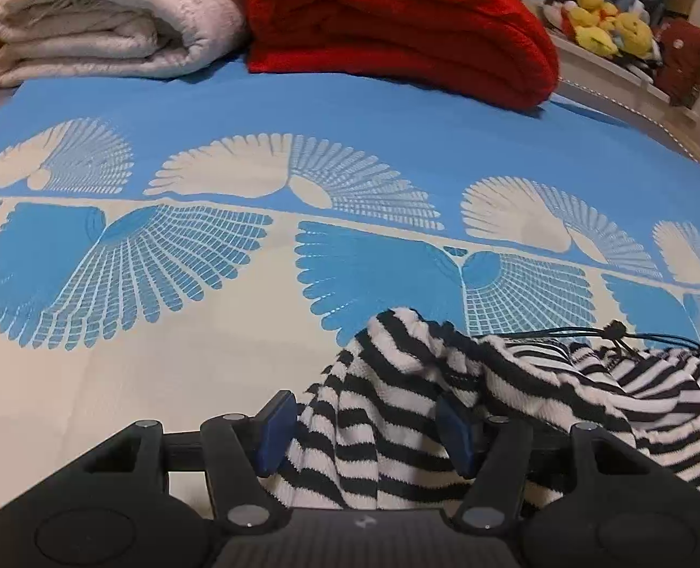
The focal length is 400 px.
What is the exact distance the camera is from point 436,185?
1.332 feet

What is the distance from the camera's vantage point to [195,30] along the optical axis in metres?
0.492

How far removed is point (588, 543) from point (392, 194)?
356 mm

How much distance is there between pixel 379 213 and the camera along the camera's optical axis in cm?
35.3

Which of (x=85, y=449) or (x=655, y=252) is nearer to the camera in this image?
(x=85, y=449)

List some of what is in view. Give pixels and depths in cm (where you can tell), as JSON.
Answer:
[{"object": "striped garment", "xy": [540, 395]}, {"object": "bed", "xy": [110, 373], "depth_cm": 20.6}, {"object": "cream blanket", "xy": [100, 24], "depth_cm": 48.2}, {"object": "red blanket", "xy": [407, 24], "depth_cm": 54.9}]

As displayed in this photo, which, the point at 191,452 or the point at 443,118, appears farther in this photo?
the point at 443,118

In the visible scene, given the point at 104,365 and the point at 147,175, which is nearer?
the point at 104,365

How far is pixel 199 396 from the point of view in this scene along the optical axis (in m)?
0.209

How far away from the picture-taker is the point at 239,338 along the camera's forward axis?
0.789 feet

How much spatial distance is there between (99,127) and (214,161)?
0.676 feet

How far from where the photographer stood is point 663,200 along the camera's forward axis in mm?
544

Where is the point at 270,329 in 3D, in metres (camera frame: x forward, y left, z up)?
(0.249, 0.051, -0.029)

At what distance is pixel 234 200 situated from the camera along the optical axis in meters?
0.335

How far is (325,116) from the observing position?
0.490 m

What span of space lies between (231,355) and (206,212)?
0.479 feet

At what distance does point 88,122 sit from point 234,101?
0.689ft

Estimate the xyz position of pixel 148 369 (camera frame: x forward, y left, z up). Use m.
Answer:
(0.213, 0.122, -0.050)
